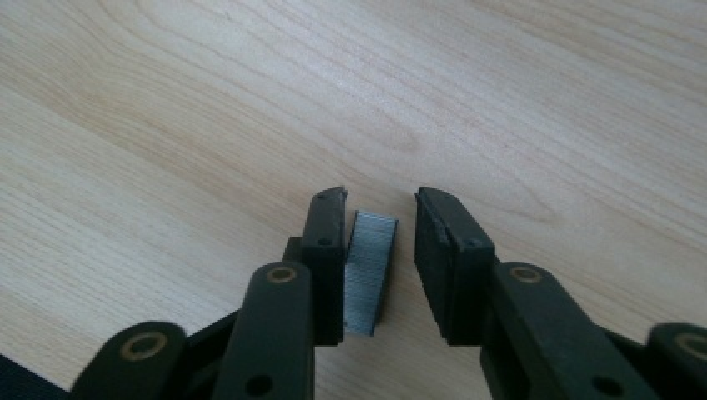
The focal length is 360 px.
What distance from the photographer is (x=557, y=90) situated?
113mm

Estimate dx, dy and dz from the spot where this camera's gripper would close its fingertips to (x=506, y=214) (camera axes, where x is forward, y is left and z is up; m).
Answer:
(0.002, -0.039, 0.002)

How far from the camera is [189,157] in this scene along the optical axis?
0.12m

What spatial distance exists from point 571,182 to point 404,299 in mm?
64

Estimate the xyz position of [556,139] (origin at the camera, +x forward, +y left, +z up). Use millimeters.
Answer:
(113, -64, 19)

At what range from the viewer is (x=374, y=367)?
0.12 metres

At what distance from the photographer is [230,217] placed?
0.12 meters

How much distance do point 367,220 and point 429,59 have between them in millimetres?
55

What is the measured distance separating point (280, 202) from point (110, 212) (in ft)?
0.19

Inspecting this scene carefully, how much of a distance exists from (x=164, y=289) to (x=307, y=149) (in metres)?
0.07

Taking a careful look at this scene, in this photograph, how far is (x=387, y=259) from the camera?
94mm

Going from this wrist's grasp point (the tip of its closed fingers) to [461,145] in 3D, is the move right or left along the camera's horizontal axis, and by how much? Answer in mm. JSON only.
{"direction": "right", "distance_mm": 25}

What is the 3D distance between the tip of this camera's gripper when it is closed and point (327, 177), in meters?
0.02

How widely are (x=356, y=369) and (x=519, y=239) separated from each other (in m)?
0.07

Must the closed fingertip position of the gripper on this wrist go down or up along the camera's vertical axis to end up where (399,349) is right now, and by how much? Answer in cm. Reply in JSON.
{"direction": "down", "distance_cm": 4.1}

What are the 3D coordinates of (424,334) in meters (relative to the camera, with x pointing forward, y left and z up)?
(0.114, -0.023, -0.043)

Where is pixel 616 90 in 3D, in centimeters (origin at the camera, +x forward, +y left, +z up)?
(11.2, -8.2, 3.4)

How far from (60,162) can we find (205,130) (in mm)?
51

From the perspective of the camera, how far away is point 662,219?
11.2cm

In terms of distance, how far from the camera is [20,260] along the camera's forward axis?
0.397ft

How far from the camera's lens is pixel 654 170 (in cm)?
11.2

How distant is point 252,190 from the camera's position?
0.12 metres
